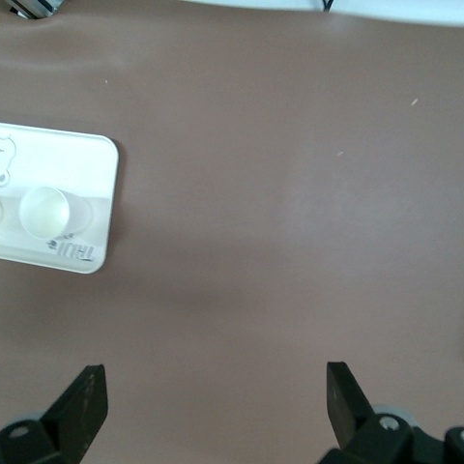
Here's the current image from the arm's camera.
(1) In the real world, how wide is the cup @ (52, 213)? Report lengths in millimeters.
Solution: 71mm
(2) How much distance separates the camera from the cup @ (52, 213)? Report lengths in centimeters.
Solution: 54.6cm
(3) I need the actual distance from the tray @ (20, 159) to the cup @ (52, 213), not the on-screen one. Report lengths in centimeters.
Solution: 14.2cm
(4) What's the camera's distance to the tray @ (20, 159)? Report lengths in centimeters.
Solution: 61.0cm
